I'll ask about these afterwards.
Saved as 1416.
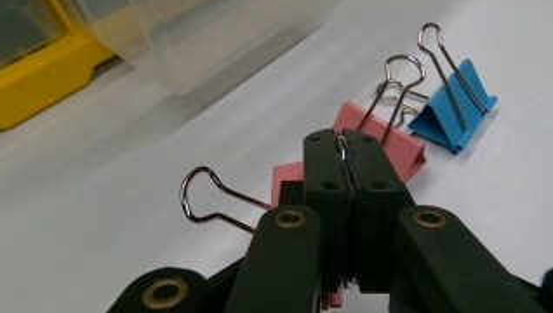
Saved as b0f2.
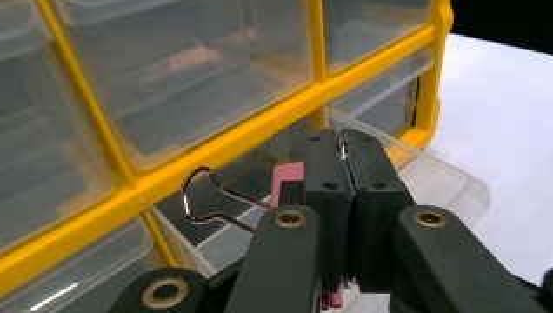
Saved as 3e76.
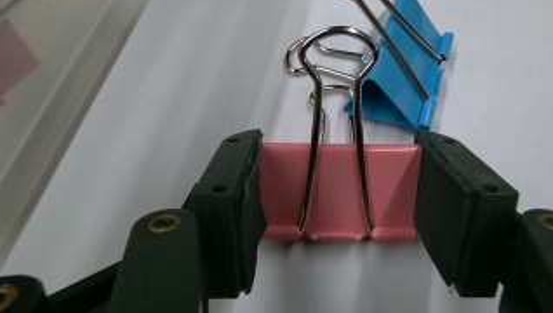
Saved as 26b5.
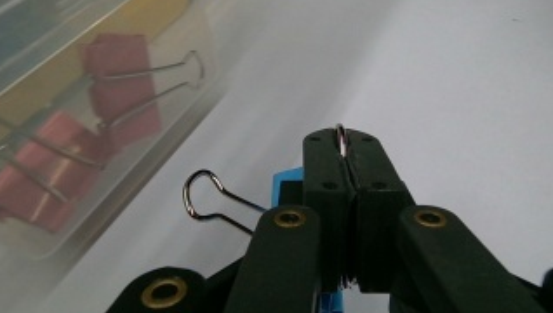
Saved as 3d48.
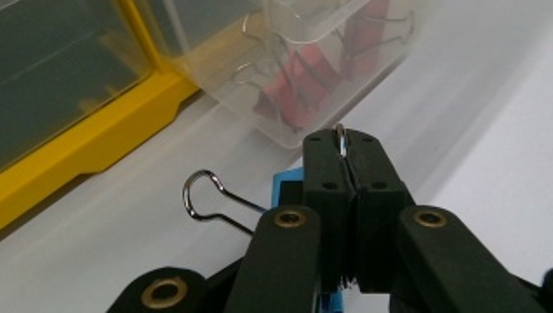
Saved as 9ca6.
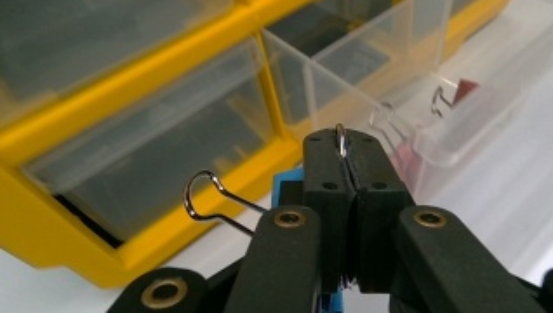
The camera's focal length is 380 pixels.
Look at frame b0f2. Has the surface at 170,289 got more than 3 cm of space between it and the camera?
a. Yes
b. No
a
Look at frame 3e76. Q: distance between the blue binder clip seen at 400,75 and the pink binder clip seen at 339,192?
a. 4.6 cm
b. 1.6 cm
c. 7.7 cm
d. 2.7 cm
a
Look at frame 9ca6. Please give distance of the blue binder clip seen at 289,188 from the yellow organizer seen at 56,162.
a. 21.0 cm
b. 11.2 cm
b
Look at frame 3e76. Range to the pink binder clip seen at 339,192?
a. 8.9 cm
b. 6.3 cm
a
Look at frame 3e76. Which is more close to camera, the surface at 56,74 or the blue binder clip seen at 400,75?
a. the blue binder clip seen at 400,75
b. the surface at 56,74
a
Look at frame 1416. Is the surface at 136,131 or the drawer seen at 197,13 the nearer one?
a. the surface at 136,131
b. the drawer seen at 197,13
b
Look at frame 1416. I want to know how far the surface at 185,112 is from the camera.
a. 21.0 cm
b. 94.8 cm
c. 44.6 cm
a
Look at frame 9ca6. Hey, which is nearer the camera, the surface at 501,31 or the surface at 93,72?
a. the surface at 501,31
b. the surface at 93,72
b
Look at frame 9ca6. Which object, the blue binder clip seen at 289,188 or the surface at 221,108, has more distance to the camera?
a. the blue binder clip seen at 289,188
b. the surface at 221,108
b
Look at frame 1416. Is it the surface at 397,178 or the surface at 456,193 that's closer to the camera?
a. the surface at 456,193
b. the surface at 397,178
b
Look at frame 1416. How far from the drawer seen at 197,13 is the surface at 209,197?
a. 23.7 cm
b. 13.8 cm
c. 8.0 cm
c
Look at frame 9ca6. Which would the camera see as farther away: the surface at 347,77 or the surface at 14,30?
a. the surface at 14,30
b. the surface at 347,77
b
